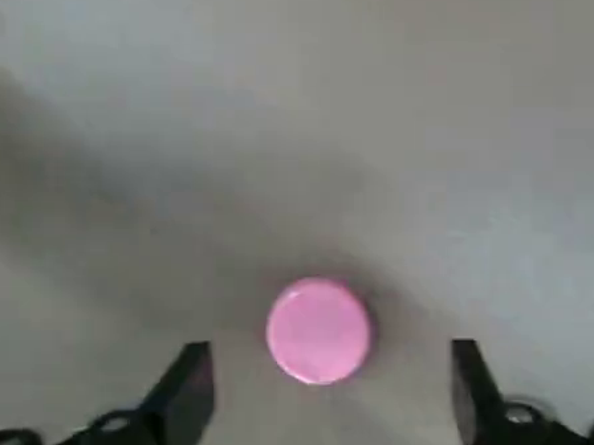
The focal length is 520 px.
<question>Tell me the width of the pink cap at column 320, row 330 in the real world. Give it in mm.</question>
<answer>43 millimeters</answer>
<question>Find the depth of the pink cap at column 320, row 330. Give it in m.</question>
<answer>0.206 meters</answer>
